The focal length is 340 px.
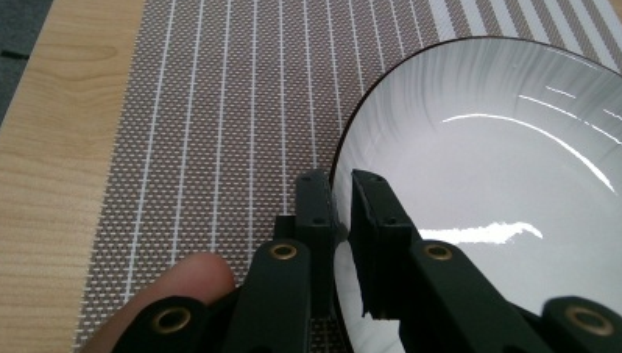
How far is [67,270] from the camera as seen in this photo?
4.09 inches

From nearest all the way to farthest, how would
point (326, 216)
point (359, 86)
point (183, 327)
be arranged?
point (183, 327), point (326, 216), point (359, 86)

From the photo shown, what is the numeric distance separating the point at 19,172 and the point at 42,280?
39 millimetres

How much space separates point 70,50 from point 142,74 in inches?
1.16

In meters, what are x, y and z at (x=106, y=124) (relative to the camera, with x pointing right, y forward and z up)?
(-0.077, 0.126, 0.020)

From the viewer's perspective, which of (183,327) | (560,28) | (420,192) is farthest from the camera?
(560,28)

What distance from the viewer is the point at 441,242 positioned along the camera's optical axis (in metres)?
0.072

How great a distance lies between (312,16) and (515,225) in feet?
0.442

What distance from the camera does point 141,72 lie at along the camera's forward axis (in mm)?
138

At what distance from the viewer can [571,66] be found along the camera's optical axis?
0.144 meters

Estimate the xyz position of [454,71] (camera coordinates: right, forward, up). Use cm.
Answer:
(5.8, 13.8, 4.3)

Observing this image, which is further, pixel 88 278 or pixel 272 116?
pixel 272 116

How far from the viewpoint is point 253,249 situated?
4.67 inches

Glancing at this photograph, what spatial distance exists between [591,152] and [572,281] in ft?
0.225

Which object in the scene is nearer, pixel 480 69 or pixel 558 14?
pixel 480 69

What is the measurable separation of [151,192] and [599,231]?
17.9 cm

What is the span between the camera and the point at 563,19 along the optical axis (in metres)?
0.224

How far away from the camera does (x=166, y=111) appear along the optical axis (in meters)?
0.133

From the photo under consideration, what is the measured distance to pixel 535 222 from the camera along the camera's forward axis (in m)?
0.136

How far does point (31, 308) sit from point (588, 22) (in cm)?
33.2

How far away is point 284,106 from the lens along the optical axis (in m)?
0.146

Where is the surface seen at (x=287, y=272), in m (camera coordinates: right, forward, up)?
(-0.004, 0.064, -0.018)

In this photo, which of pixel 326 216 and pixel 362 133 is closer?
pixel 326 216
